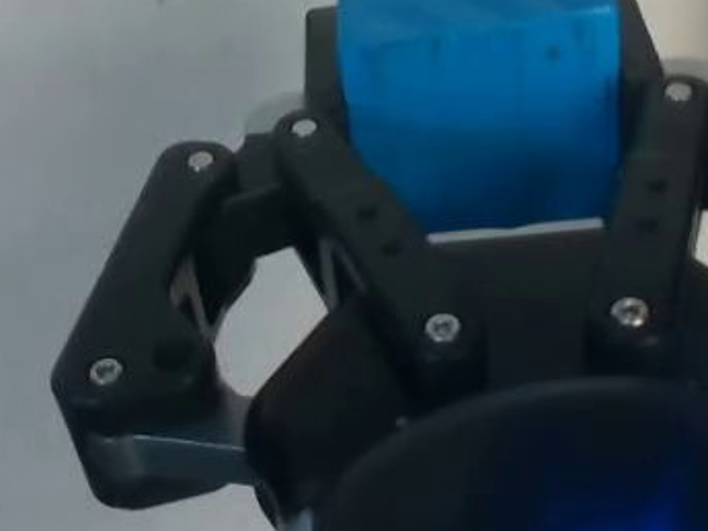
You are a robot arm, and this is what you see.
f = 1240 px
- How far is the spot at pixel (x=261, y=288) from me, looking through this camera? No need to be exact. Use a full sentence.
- The spot at pixel (x=261, y=288) is at a depth of 44 centimeters.
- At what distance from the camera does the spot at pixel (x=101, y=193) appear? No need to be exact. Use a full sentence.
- From where the picture was taken, the spot at pixel (x=101, y=193) is about 41 centimeters away.
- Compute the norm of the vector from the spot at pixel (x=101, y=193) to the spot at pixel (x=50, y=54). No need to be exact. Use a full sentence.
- The distance from the spot at pixel (x=101, y=193) to the spot at pixel (x=50, y=54) is 5 centimeters.
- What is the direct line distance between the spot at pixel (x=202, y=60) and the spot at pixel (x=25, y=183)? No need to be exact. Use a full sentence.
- From the spot at pixel (x=202, y=60) to the spot at pixel (x=25, y=183) it is 7 centimeters.
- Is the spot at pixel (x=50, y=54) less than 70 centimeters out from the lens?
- yep
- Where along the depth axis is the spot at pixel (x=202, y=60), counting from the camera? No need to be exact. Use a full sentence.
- The depth of the spot at pixel (x=202, y=60) is 39 centimeters.
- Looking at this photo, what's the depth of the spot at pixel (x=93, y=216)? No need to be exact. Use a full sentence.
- The spot at pixel (x=93, y=216) has a depth from the camera of 41 centimeters.
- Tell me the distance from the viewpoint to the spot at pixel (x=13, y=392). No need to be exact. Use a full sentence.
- Relative to the camera, the spot at pixel (x=13, y=392) sits at a depth of 45 centimeters.
